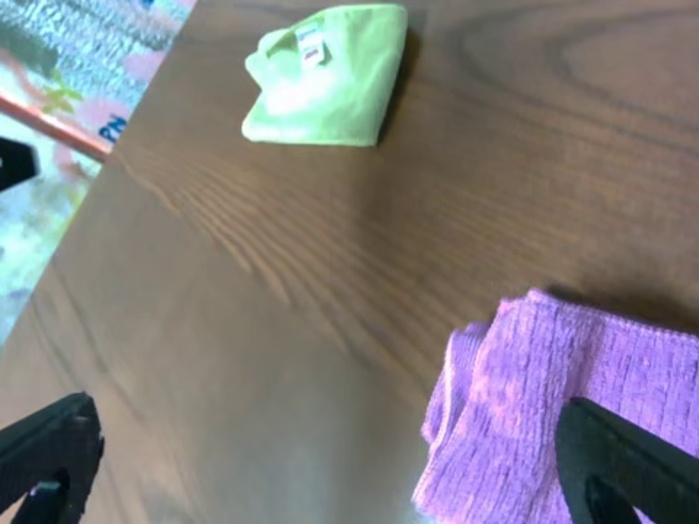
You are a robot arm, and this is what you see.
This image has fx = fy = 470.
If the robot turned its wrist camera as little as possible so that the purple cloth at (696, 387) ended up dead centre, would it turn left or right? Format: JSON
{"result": "right"}
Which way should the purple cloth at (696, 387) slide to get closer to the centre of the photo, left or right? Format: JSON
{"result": "left"}
